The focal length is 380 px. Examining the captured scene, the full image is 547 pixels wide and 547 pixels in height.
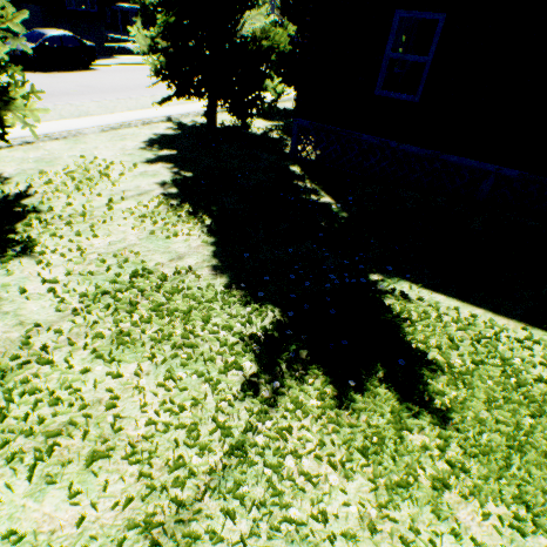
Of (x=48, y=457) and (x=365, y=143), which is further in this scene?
(x=365, y=143)

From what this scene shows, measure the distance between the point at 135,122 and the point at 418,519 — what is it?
41.7ft

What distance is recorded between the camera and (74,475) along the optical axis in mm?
2853

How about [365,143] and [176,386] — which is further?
[365,143]

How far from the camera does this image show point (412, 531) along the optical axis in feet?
9.49

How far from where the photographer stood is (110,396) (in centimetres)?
348

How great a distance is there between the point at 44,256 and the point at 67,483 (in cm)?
356

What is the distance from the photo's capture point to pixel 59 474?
2.84m

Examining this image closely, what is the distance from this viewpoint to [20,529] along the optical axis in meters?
2.48

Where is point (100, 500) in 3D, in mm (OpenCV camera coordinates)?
(-1348, 1765, 2730)

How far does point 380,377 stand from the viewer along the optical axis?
4200 mm

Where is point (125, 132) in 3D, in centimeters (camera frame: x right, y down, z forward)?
(-456, -429, 1148)

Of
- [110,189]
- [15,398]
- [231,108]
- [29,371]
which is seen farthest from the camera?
[231,108]

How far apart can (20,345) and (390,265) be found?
5432 mm

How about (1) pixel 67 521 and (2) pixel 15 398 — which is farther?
(2) pixel 15 398

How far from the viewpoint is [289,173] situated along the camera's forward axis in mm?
9830

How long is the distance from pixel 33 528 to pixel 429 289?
5630mm

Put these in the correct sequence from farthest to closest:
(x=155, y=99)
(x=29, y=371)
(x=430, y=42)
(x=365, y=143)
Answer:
(x=430, y=42), (x=155, y=99), (x=365, y=143), (x=29, y=371)

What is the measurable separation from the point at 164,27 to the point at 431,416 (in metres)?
11.0

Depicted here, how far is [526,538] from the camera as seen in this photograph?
2996 millimetres

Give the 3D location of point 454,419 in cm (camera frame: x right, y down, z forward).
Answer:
(185, 151, 391)

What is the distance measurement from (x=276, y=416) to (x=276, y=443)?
247 millimetres

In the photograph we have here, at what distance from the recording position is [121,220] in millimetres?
6664
